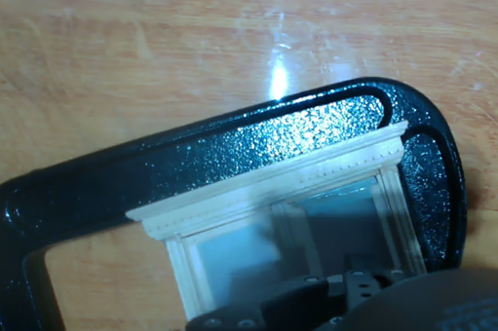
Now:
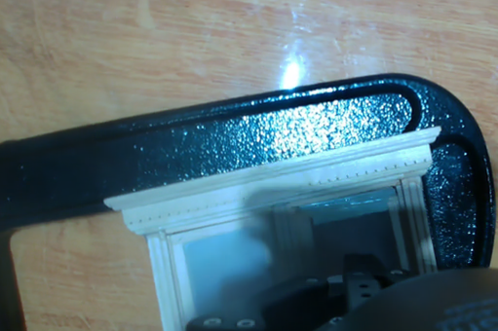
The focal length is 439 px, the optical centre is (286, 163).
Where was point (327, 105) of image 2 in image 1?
[310, 111]
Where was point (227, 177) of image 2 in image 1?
[229, 182]
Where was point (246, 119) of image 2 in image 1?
[240, 130]
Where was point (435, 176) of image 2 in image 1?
[409, 163]
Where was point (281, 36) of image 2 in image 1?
[264, 54]
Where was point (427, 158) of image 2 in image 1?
[399, 148]
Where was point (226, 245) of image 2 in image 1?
[234, 242]
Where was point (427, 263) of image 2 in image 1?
[409, 239]
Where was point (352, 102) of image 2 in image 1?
[331, 106]
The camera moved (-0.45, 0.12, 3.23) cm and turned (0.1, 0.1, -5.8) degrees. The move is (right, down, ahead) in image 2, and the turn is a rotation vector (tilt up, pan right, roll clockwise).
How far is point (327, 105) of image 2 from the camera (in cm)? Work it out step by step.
In image 1: (310, 111)
Lens distortion: small
Without the rotation = (310, 111) rotated by (-0.1, -0.1, 5.8) degrees = (314, 114)
Disparity in x = 314 − 327 = -13 px
Pixels from centre = 314 − 286 = 28 px
Depth = (focal length × move right − pixels from centre × move ahead) ÷ disparity = (439 × (-0.45) − 28 × 3.23) ÷ (-13) = (-197.55 − 90.44) ÷ (-13) = -287.99 ÷ (-13) = 22.2 cm
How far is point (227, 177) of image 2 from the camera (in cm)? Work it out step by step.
In image 1: (229, 182)
Lens distortion: small
Without the rotation = (229, 182) rotated by (-0.1, -0.1, 5.8) degrees = (227, 177)
Disparity in x = 227 − 227 = 0 px, too small to triangulate
Depth by eye ≈ 21.0 cm
